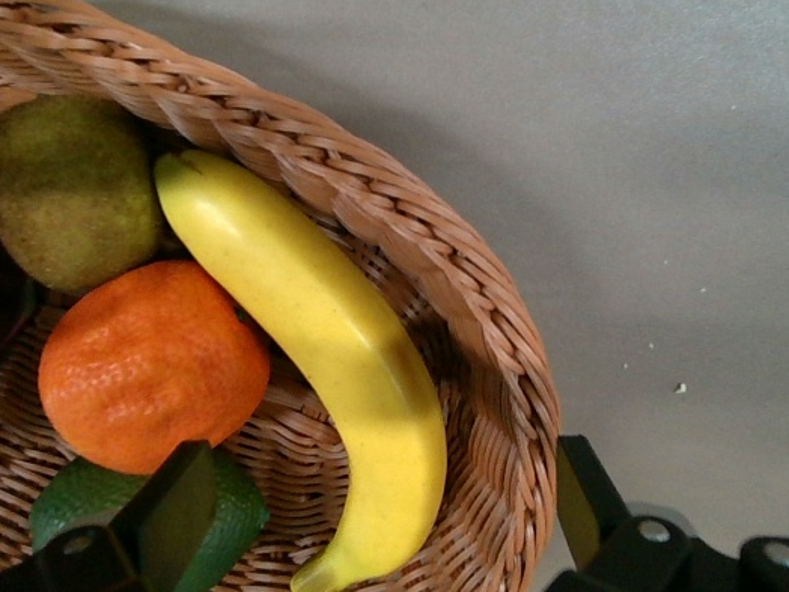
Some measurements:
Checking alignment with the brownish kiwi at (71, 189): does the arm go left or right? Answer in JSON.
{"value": "left"}

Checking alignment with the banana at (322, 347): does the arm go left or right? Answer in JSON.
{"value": "left"}

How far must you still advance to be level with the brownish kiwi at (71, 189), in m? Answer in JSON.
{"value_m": 0.034}

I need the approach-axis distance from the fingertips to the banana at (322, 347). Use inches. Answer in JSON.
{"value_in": 1.5}

